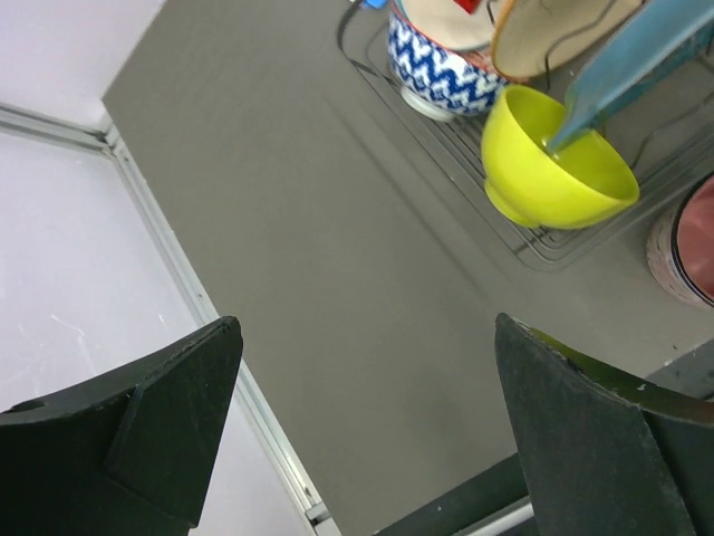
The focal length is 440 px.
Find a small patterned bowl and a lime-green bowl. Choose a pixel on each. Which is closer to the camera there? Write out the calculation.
Small patterned bowl: pixel (447, 84), depth: about 29.2 cm
Lime-green bowl: pixel (573, 189), depth: about 24.6 cm
Depths: 24.6 < 29.2
Closer: lime-green bowl
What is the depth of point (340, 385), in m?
0.46
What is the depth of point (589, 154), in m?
0.32
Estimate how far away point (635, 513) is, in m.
0.07
